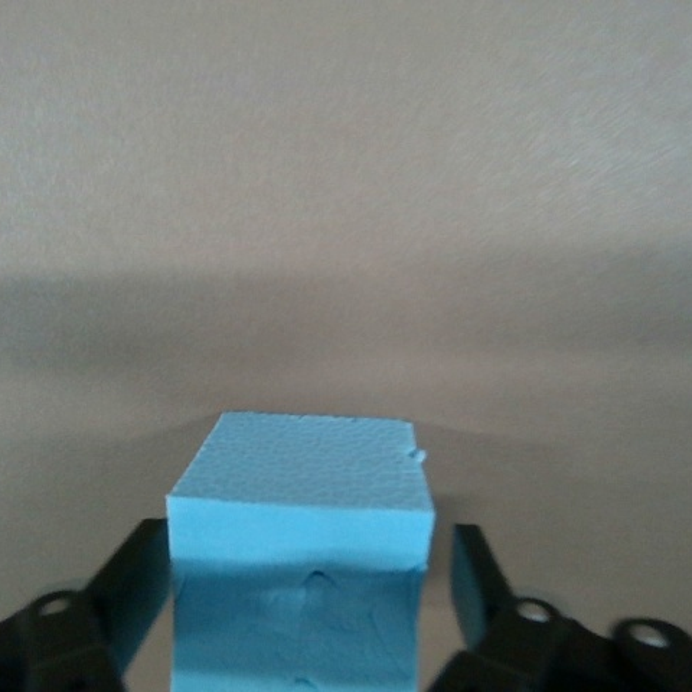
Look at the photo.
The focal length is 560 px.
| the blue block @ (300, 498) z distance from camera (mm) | 122 |
